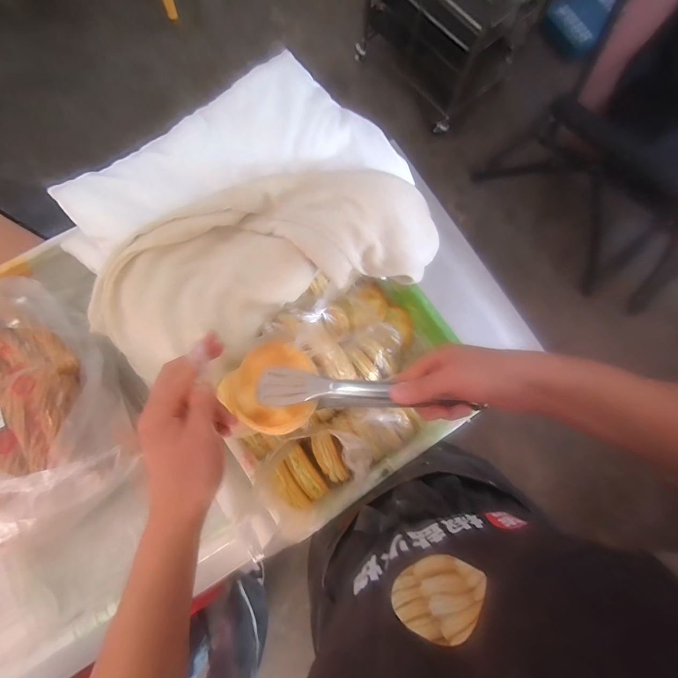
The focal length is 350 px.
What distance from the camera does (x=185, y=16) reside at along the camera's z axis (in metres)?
2.080

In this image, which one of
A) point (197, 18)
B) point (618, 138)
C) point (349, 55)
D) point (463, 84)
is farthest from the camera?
point (197, 18)

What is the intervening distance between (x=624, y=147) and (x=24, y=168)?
2.425 m

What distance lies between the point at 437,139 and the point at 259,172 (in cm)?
152.3

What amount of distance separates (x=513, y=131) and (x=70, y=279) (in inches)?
76.37

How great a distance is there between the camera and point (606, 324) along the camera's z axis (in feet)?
5.554

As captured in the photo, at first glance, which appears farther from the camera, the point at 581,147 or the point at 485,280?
the point at 581,147

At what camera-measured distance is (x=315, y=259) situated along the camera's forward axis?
0.532 meters

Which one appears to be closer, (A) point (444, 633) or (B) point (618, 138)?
(A) point (444, 633)

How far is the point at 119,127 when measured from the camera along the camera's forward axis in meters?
1.773

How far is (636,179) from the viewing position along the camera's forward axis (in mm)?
1145

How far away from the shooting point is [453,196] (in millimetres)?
1724

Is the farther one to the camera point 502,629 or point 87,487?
point 87,487

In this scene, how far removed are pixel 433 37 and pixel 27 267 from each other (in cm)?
174.1

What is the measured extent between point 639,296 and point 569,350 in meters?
0.396

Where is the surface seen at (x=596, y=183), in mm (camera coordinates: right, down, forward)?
(912, -551, 1246)

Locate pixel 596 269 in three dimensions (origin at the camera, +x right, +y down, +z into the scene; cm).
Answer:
(111.9, -30.5, 153.2)

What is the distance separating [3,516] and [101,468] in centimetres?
12.1

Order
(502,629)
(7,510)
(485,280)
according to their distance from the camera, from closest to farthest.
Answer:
(502,629) → (7,510) → (485,280)

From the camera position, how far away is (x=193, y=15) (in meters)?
2.084

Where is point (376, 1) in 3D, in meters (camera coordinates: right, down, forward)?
(0.171, -1.526, 1.594)

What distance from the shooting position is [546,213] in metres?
1.572

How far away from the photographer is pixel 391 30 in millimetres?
1621
